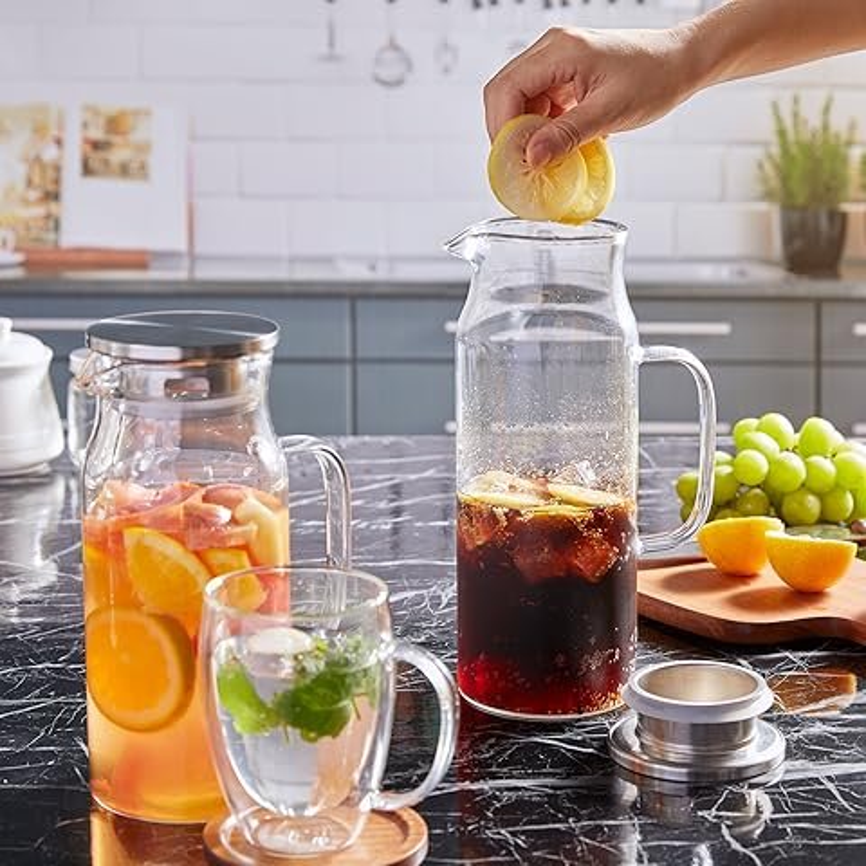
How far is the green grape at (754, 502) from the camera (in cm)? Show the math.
Endpoints: (734, 505), (771, 505)
Physical size ≈ 2.5 cm
Apparent size = 771 - 734 = 37 px
Focal length ≈ 2640 px
Depth = focal length * physical size / apparent size = 2640 * 2.5 / 37 = 178.4 cm
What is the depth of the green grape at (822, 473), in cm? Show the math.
Endpoints: (820, 455), (820, 495)
Physical size ≈ 2.7 cm
Apparent size = 495 - 455 = 40 px
Depth = focal length * physical size / apparent size = 2640 * 2.7 / 40 = 178.2 cm
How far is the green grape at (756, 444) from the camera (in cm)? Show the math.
Endpoints: (739, 440), (780, 451)
Physical size ≈ 2.9 cm
Apparent size = sqrt((780 - 739)^2 + (451 - 440)^2) = 42 px
Depth = focal length * physical size / apparent size = 2640 * 2.9 / 42 = 182.3 cm
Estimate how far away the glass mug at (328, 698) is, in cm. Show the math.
Endpoints: (328, 567), (328, 865)
Physical size ≈ 13.5 cm
Apparent size = 865 - 567 = 298 px
Depth = focal length * physical size / apparent size = 2640 * 13.5 / 298 = 119.6 cm
